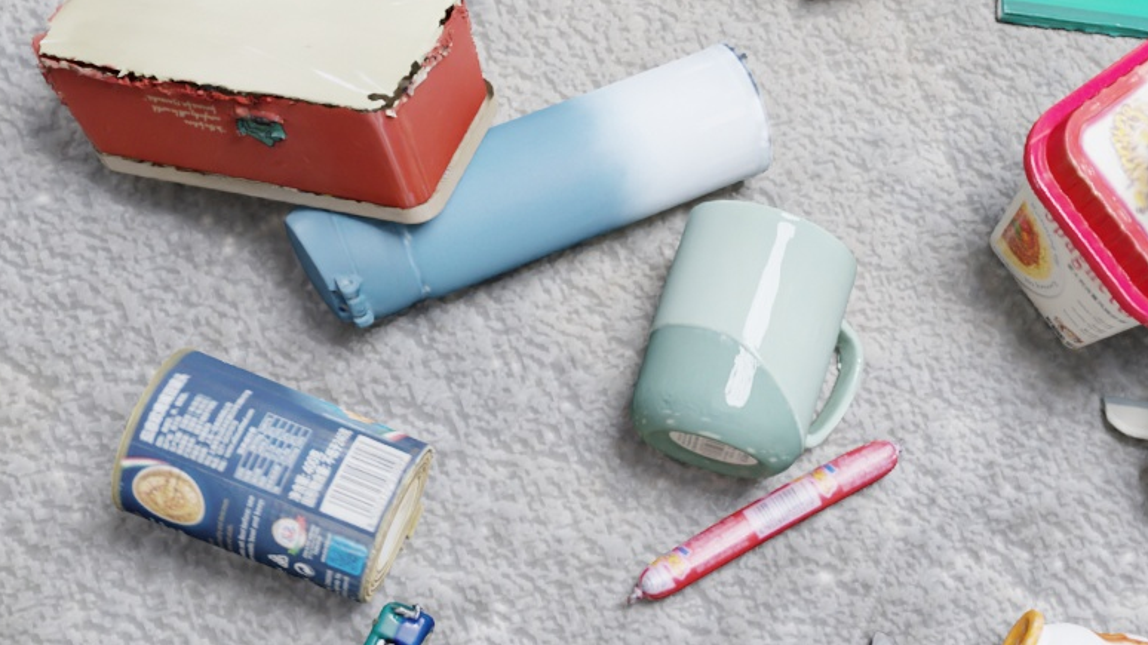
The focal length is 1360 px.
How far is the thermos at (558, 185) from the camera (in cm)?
62.6
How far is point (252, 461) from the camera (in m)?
0.542
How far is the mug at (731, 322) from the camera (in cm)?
63.1
